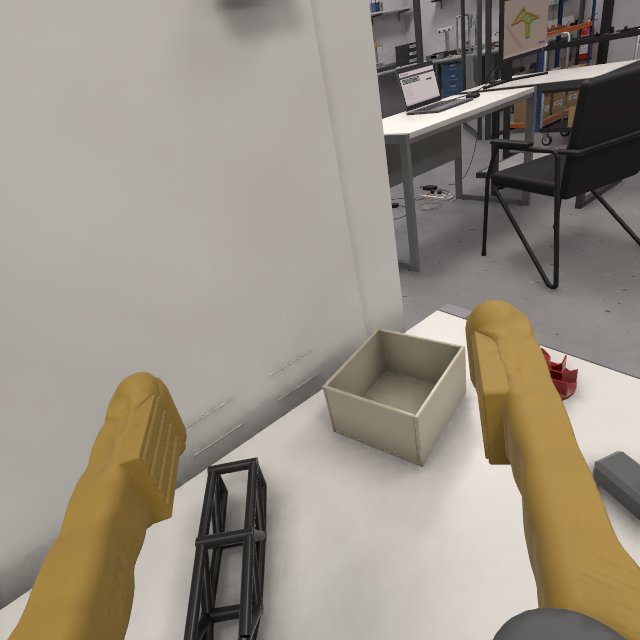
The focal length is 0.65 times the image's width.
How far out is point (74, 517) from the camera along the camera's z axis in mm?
89

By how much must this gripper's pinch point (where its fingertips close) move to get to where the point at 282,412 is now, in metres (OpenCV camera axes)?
(-0.049, 0.105, 0.431)

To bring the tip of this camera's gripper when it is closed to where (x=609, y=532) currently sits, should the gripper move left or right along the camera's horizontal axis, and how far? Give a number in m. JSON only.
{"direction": "right", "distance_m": 0.042}

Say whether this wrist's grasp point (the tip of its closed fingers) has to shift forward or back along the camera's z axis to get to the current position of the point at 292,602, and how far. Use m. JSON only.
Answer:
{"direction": "forward", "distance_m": 0.202}

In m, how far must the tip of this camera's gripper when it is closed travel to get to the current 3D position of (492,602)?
0.29

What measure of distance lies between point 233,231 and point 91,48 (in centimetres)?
18.6

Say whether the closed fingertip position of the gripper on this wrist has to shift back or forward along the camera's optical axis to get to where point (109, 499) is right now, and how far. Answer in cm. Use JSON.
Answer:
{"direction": "back", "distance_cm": 4.2}

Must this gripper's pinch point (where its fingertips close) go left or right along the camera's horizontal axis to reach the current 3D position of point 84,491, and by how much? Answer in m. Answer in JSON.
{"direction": "left", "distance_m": 0.052}

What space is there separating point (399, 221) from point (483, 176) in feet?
2.33

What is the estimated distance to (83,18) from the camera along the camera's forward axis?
1.042 feet

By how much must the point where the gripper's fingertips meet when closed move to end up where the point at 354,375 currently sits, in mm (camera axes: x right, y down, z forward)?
(41, 47, 359)

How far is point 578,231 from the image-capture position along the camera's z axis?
248.6 centimetres

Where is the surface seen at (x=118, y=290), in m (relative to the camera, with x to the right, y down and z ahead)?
(-0.186, -0.027, 0.391)

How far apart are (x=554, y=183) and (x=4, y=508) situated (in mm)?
2079

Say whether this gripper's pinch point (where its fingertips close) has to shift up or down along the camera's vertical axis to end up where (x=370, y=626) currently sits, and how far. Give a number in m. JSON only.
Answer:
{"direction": "down", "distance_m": 0.207}

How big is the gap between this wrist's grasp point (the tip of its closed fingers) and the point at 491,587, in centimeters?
29.0

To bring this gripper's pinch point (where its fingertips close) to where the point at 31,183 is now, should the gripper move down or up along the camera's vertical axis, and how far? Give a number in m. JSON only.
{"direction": "up", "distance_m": 0.123}

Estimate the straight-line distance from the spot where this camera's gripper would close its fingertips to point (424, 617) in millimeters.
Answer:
277

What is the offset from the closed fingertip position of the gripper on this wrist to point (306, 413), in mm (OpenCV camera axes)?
(-16, 96, 384)

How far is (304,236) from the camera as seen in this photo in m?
0.50
